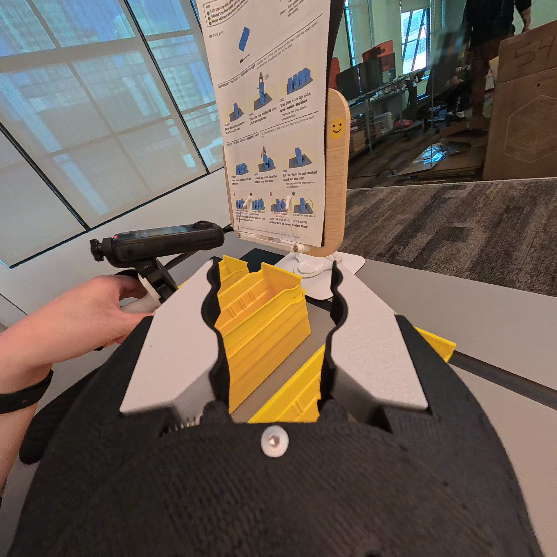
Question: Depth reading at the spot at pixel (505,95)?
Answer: Around 170 cm.

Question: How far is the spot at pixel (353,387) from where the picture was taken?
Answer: That's 7 cm.

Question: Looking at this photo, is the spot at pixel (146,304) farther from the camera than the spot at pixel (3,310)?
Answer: No.

